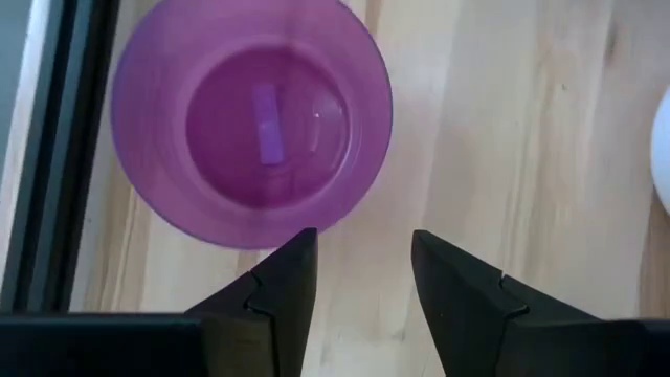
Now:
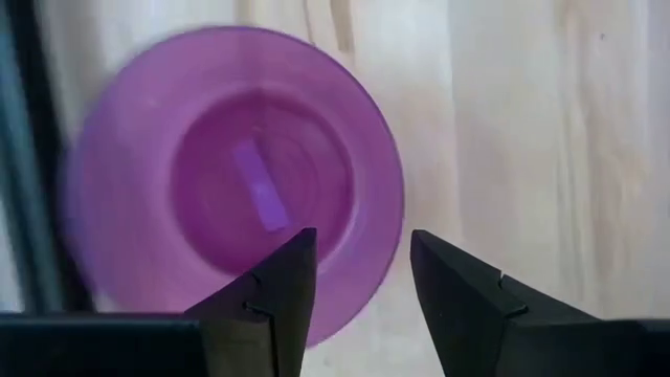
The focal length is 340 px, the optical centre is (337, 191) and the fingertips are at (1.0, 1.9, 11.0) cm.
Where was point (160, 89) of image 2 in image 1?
[209, 24]
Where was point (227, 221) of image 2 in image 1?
[231, 147]
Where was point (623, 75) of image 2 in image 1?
[574, 122]
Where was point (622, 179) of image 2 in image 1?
[557, 203]
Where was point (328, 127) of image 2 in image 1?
[338, 94]
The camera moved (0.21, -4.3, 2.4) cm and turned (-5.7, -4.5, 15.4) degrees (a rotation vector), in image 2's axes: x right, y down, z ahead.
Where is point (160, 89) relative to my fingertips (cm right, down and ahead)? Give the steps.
Same point in image 1: (209, 24)
Lens distortion: small
With the camera's turn undone = (209, 24) rotated by (5.7, 4.5, -15.4) degrees = (188, 25)
Shift in y = 25 - 89 = -64 px
Pixels from centre = 25 - 191 = -166 px
Depth = (focal length × move down - pixels from centre × move ahead) / shift = (340 × (-4.3) - (-166) × 2.4) / (-64) = (-1462 - (-398.4)) / (-64) = -1063.6 / (-64) = 16.6 cm
Right of the camera = (x - centre x) × depth / focal length = (160 - 337) × 16.6 / 340 = -8.6 cm
Down from the camera = (y - centre y) × depth / focal length = (89 - 191) × 16.6 / 340 = -5.0 cm
Offset = (right, down, depth) - fingertips = (-8.6, -5.0, 16.6) - (1.0, 1.9, 11.0) = (-9.6, -6.9, 5.6) cm
Would closing now pinch that exact spot? no
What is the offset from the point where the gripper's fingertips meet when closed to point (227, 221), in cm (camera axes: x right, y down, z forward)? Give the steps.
Same point in image 1: (231, 147)
Lens distortion: small
With the camera's turn undone = (231, 147) rotated by (5.7, 4.5, -15.4) degrees = (246, 140)
Shift in y = 140 - 221 = -81 px
Pixels from centre = 140 - 191 = -51 px
Depth = (focal length × move down - pixels from centre × move ahead) / shift = (340 × (-4.3) - (-51) × 2.4) / (-81) = (-1462 - (-122.4)) / (-81) = -1339.6 / (-81) = 16.5 cm
Right of the camera = (x - centre x) × depth / focal length = (227 - 337) × 16.5 / 340 = -5.3 cm
Down from the camera = (y - centre y) × depth / focal length = (221 - 191) × 16.5 / 340 = 1.5 cm
Offset = (right, down, depth) - fingertips = (-5.3, 1.5, 16.5) - (1.0, 1.9, 11.0) = (-6.3, -0.4, 5.5) cm
Would closing now pinch that exact spot? no
